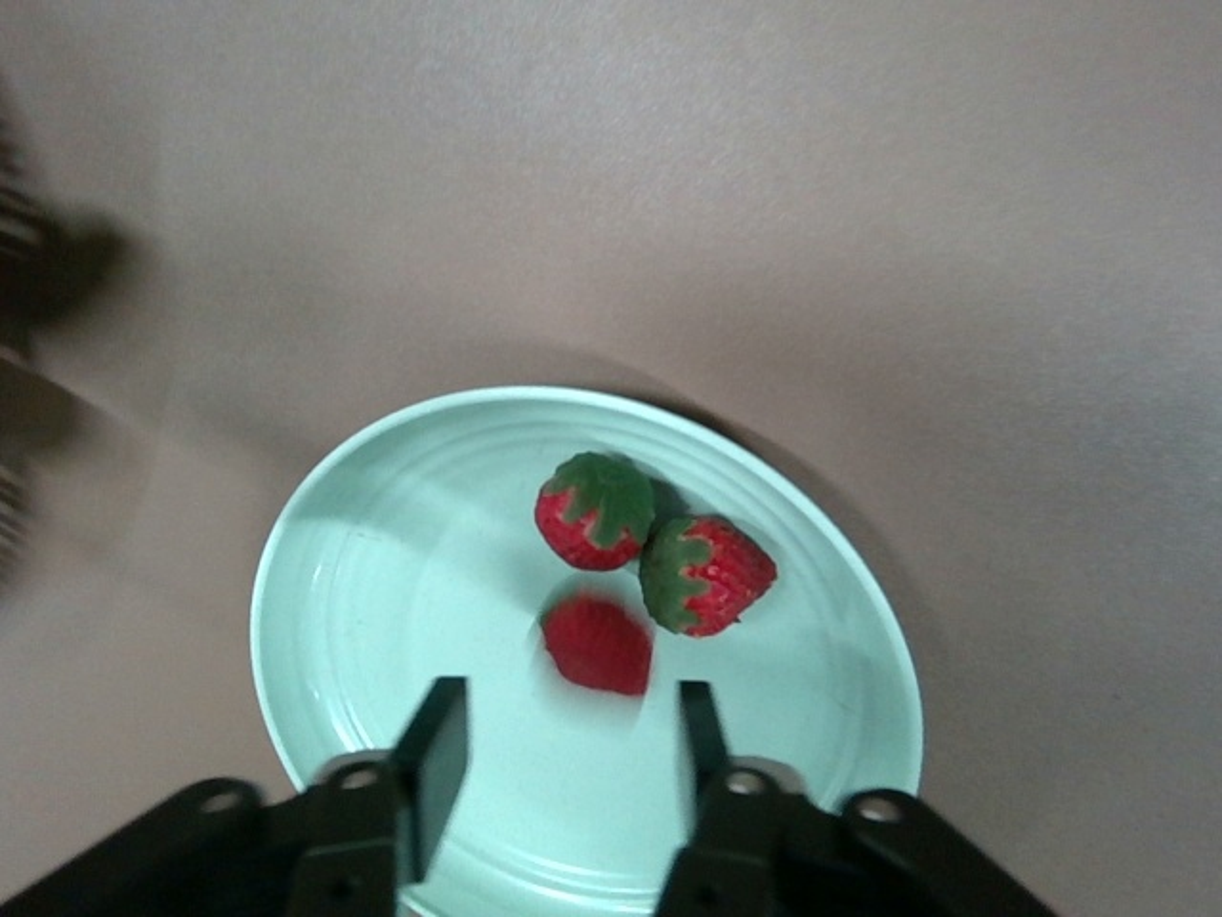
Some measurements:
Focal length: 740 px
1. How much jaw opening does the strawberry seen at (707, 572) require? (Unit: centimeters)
~2.9 centimetres
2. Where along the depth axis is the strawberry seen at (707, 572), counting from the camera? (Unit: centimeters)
~18.4 centimetres
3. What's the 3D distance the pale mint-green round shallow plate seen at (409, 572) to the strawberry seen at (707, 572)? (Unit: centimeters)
~10.2 centimetres
